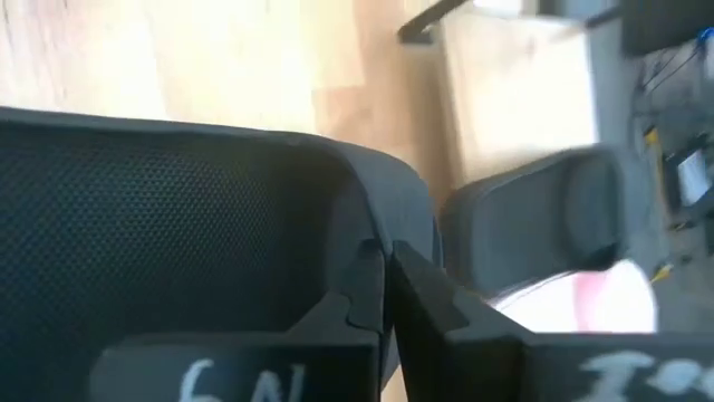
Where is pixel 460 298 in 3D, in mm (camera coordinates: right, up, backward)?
(20, -19, -71)

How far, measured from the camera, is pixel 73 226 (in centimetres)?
9.2

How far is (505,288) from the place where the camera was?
9.09 inches

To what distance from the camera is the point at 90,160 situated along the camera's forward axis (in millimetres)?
93

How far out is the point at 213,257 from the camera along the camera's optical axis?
0.111 meters

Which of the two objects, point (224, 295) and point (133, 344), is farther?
point (224, 295)

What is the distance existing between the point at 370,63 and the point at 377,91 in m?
0.021

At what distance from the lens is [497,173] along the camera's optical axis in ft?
0.882

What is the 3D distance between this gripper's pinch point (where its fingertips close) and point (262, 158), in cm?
5.2

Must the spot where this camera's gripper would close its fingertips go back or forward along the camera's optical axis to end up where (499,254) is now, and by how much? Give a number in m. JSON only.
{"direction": "forward", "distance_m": 0.119}

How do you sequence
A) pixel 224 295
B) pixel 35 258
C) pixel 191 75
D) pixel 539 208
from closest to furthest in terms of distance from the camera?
pixel 35 258, pixel 224 295, pixel 191 75, pixel 539 208

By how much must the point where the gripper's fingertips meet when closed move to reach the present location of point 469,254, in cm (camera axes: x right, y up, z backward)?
(5.9, -1.5, -11.6)

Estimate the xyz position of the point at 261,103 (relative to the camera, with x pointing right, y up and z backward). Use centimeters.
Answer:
(-6.1, 6.1, -23.2)

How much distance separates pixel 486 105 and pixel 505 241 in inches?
3.96

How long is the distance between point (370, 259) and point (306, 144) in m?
0.051

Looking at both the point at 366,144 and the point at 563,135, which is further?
the point at 563,135

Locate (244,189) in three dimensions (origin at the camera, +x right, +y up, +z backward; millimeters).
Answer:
(-35, 3, -115)

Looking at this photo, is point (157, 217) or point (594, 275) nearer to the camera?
point (157, 217)

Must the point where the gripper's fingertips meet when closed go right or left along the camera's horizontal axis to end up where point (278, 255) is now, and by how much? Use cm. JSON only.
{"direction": "left", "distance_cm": 3.7}

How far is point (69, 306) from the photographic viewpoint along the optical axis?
0.092 m

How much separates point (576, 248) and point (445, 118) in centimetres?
13.9

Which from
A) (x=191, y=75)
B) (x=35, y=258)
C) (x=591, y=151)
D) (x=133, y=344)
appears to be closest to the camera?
(x=133, y=344)

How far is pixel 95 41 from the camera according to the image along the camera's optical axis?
0.189m

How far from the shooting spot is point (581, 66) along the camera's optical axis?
31.9cm

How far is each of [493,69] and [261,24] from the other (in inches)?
6.56

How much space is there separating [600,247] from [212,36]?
317 mm

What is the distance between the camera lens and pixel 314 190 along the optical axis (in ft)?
0.406
